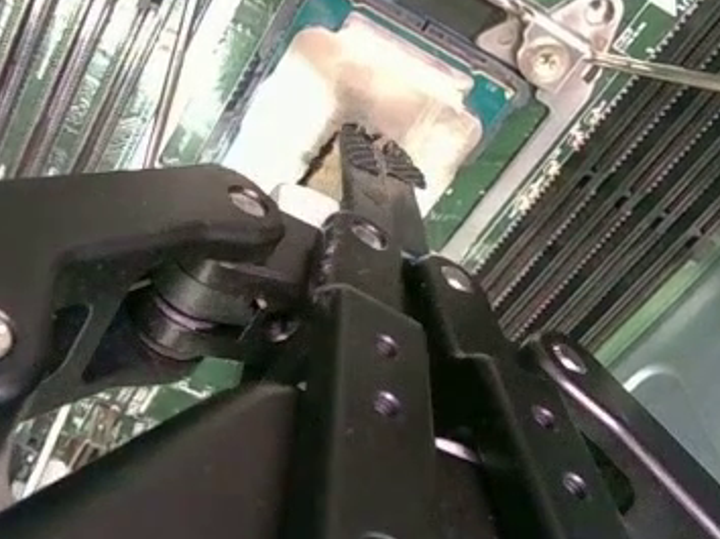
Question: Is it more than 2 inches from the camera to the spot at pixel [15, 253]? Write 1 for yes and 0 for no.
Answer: 1

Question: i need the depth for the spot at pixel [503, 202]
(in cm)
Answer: 17.9 centimetres

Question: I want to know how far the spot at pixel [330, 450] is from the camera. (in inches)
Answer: 2.9 inches

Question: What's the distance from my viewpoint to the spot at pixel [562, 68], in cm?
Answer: 15.7 centimetres

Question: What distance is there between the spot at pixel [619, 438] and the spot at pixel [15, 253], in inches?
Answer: 3.1 inches

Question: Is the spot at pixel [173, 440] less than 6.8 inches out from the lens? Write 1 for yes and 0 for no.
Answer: 1

